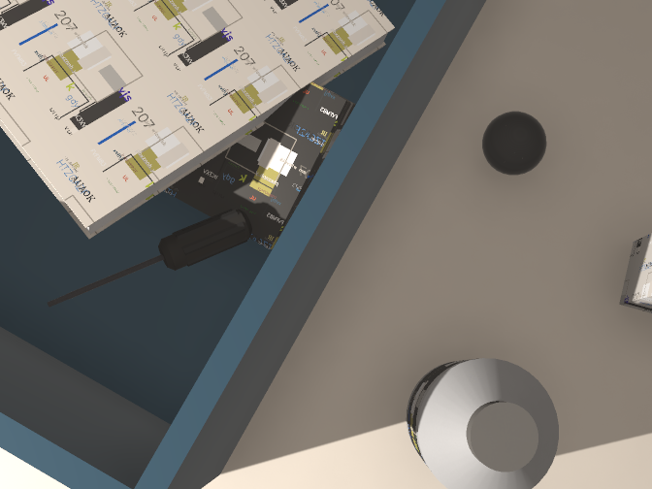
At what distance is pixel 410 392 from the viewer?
47.9 cm

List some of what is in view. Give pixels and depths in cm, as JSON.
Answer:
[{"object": "screwdriver", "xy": [187, 246], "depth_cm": 42.4}, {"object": "bottle", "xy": [483, 425], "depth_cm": 33.8}, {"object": "ball", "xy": [514, 143], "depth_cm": 46.2}]

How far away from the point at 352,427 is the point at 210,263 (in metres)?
0.14

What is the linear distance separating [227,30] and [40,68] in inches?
3.93

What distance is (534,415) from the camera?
361 millimetres

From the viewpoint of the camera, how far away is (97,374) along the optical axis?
48.6cm

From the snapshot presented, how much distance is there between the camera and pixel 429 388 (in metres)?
0.39

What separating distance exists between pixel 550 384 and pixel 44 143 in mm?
322

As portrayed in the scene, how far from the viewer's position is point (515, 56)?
51.1cm

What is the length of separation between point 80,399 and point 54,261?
11.7cm

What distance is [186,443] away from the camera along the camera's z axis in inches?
12.33

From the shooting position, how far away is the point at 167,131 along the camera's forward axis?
410 mm

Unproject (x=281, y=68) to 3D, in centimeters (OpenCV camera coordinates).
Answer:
(-2.4, -9.8, 43.4)

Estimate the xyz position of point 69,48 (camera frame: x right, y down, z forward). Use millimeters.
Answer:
(-133, -102, 412)

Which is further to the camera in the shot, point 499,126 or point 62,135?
point 499,126

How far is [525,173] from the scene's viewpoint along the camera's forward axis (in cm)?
48.0
